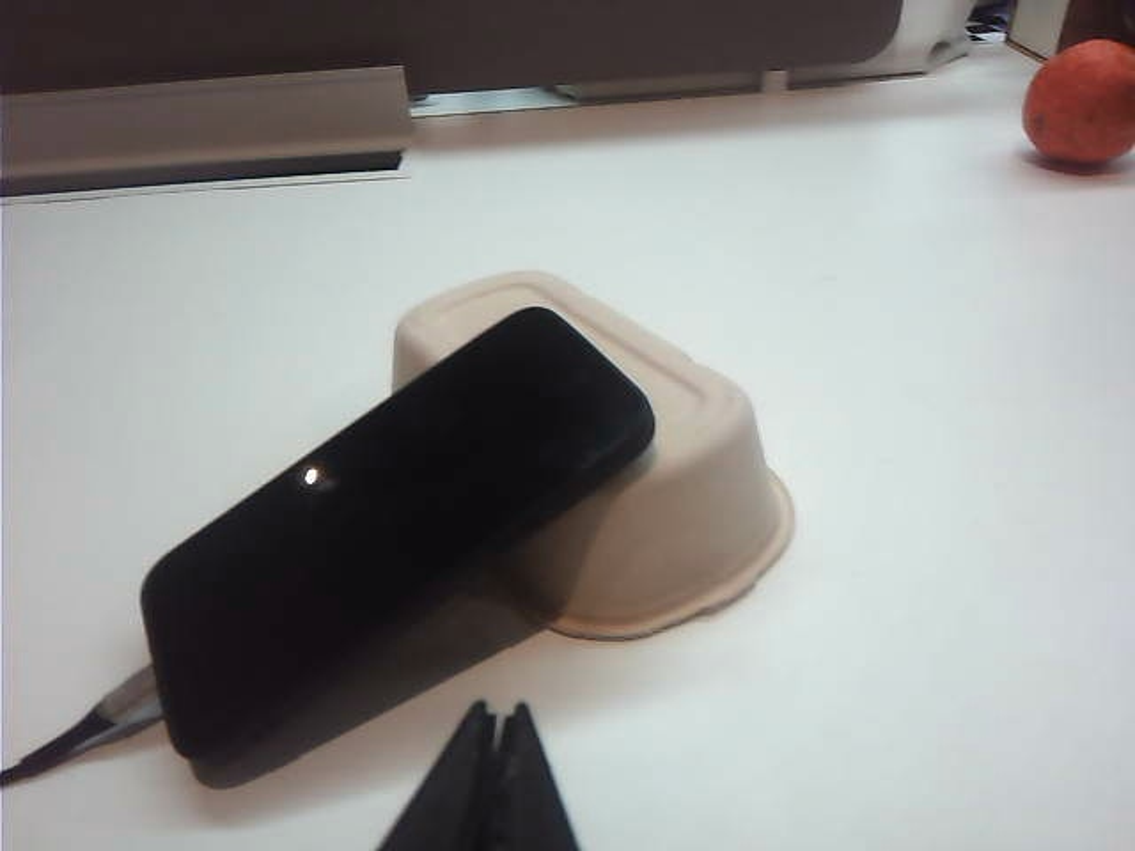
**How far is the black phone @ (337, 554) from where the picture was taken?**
9.4 inches

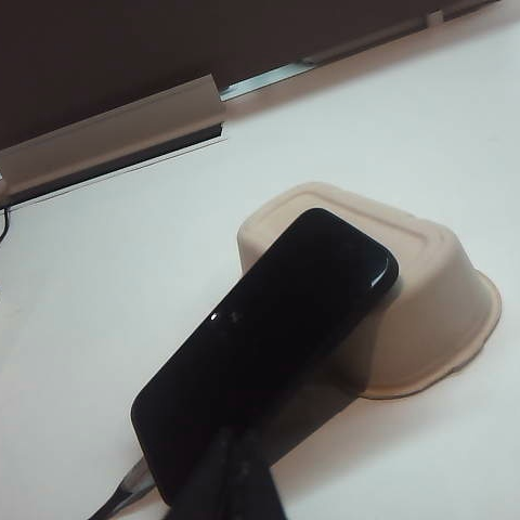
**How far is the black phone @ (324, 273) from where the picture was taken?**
9.9 inches

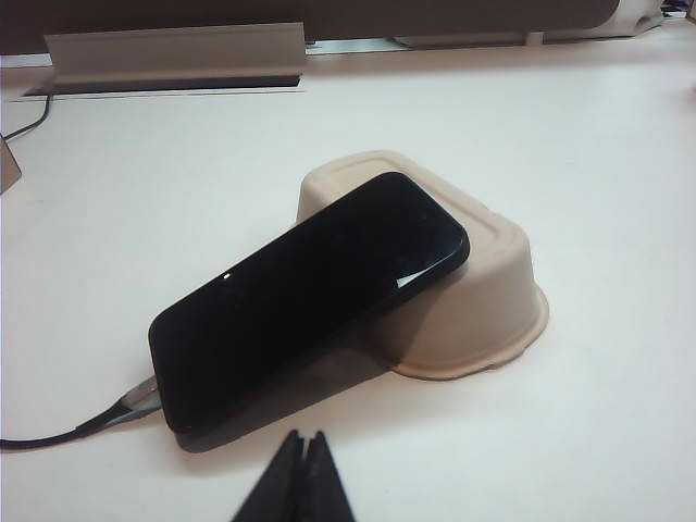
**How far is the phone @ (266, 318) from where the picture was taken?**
9.4 inches

